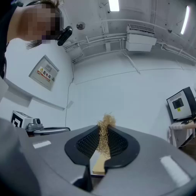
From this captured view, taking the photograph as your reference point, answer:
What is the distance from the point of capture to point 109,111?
1.001 metres

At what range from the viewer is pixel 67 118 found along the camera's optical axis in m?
1.146

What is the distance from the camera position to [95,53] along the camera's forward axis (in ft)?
5.321

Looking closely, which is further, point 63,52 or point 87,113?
point 63,52

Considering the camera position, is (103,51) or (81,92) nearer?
(81,92)

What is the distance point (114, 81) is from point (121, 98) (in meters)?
0.406

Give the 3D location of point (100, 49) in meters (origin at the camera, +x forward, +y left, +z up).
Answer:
(1.543, -0.064, 1.555)

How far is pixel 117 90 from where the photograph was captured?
3.630ft

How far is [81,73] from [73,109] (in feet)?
3.321

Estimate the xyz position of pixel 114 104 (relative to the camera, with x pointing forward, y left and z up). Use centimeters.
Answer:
(102.0, -29.4, -11.6)

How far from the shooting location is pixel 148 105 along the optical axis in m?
0.830

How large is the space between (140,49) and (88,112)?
220.5 cm

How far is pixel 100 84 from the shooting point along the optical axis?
1258 millimetres

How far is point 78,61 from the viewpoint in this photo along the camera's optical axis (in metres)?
1.722

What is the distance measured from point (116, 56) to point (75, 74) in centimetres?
135.8

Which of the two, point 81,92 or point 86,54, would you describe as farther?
point 86,54

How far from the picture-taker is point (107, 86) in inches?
47.23
